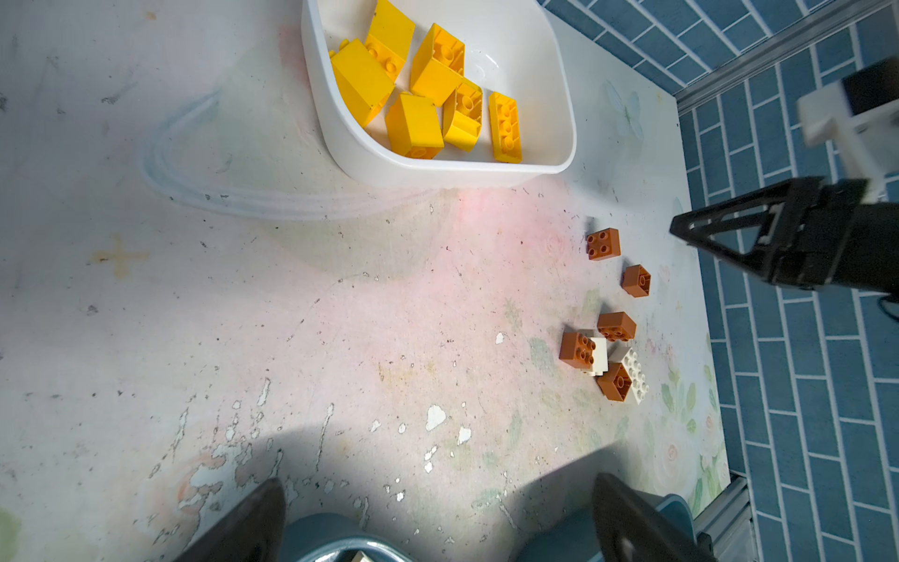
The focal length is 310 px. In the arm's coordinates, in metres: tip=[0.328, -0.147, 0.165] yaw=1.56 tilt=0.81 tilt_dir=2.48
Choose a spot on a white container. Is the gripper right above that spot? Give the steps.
White container: at (513, 59)
Where the gripper would land: (315, 415)
Gap right in the picture ≈ 0.178 m
Gap up in the picture ≈ 0.332 m
Picture right, in the arm's axes = (cos(yaw), sin(yaw)) = (cos(1.56), sin(1.56)) = (0.011, 1.000)
Picture up, in the arm's axes = (-sin(yaw), cos(yaw)) = (-1.000, 0.011)
Move = gap right × picture right + gap up × picture up = 0.178 × (0.011, 1.000) + 0.332 × (-1.000, 0.011) = (-0.330, 0.182) m
Target = tip + move = (0.328, -0.147) + (-0.330, 0.182) = (-0.002, 0.035) m
Distance to move = √((-0.330)² + 0.182²) = 0.377 m
Lined up (within 0.02 m)? 0.377 ≥ 0.02, so no
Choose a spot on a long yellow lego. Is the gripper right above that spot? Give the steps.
Long yellow lego: at (438, 61)
Where the gripper would land: (315, 415)
Gap right in the picture ≈ 0.071 m
Gap up in the picture ≈ 0.260 m
Picture right, in the arm's axes = (cos(yaw), sin(yaw)) = (cos(1.56), sin(1.56)) = (0.011, 1.000)
Picture up, in the arm's axes = (-sin(yaw), cos(yaw)) = (-1.000, 0.011)
Move = gap right × picture right + gap up × picture up = 0.071 × (0.011, 1.000) + 0.260 × (-1.000, 0.011) = (-0.259, 0.074) m
Target = tip + move = (0.328, -0.147) + (-0.259, 0.074) = (0.069, -0.073) m
Distance to move = √((-0.259)² + 0.074²) = 0.269 m
Lined up (within 0.02 m)? 0.269 ≥ 0.02, so no
